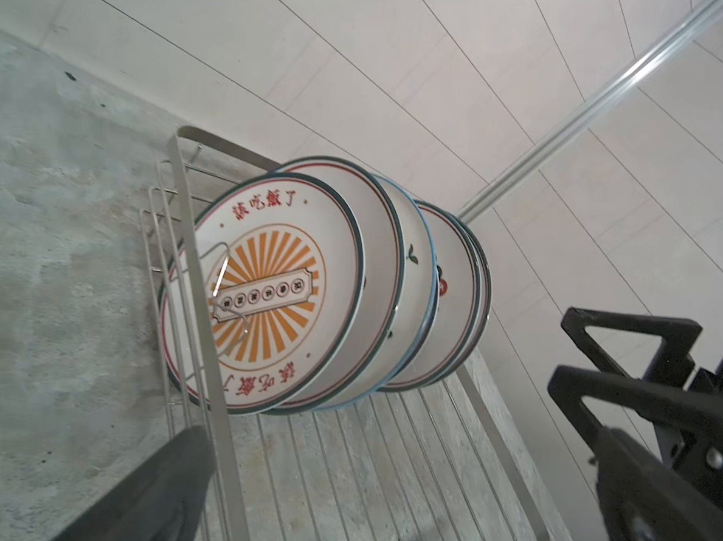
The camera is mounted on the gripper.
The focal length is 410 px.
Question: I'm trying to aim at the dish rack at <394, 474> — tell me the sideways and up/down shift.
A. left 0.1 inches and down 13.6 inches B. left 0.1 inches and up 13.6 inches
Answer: A. left 0.1 inches and down 13.6 inches

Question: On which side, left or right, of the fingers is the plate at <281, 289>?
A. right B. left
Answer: B. left

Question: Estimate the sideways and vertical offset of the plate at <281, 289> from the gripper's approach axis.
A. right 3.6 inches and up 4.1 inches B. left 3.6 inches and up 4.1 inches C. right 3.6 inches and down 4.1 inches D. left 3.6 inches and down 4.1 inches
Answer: D. left 3.6 inches and down 4.1 inches

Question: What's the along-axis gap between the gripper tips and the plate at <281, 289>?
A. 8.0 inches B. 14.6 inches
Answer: A. 8.0 inches

